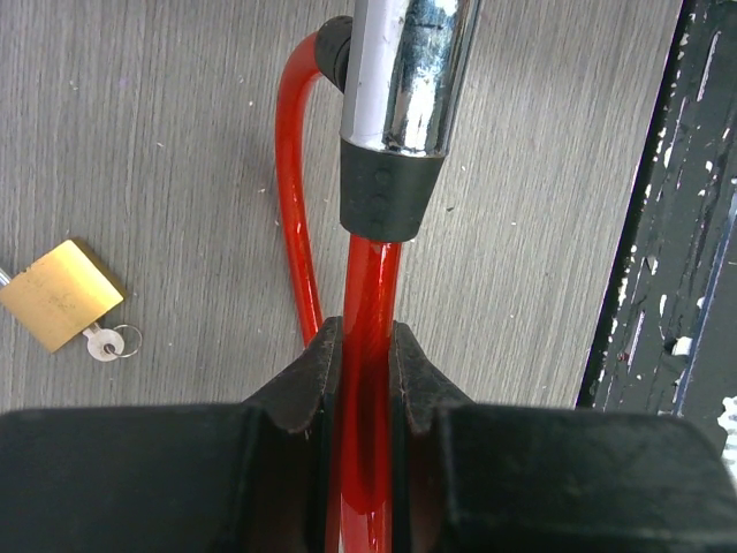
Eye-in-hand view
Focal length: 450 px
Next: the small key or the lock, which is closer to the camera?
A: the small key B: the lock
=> B
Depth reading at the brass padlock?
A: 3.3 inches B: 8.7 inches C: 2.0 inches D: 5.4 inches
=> B
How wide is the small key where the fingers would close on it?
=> 0.8 inches
